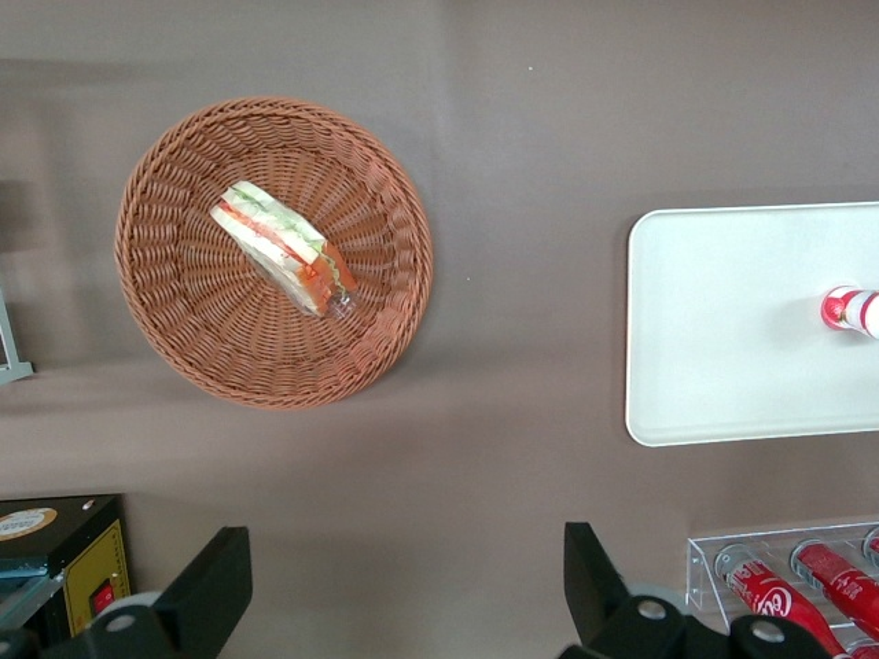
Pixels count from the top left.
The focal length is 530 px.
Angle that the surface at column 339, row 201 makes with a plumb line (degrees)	89
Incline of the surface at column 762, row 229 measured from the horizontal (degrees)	0
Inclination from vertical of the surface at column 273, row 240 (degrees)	50
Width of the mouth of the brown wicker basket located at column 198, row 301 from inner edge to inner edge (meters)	0.273
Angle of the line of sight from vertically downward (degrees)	9
